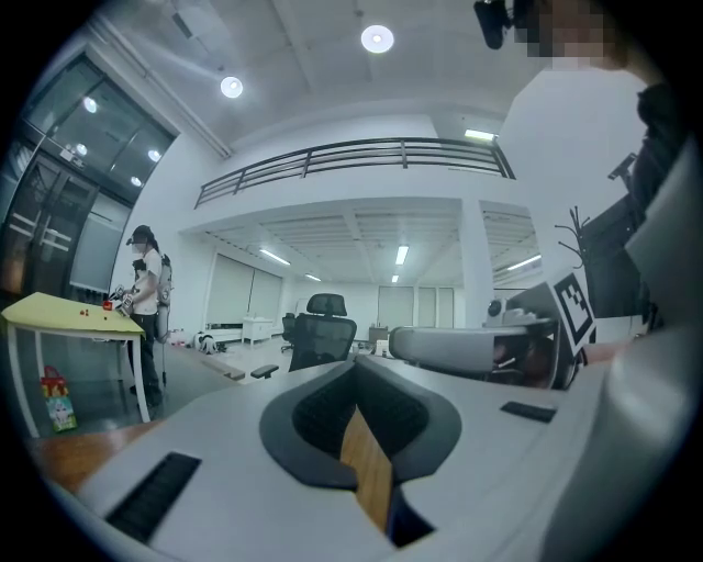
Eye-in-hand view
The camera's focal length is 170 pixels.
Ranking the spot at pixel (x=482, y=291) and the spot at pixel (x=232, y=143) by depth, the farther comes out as the spot at pixel (x=232, y=143).
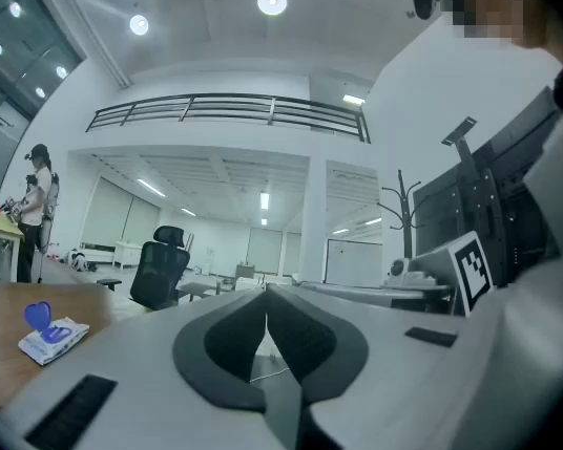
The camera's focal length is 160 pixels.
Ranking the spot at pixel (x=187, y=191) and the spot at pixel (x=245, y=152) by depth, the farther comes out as the spot at pixel (x=187, y=191).
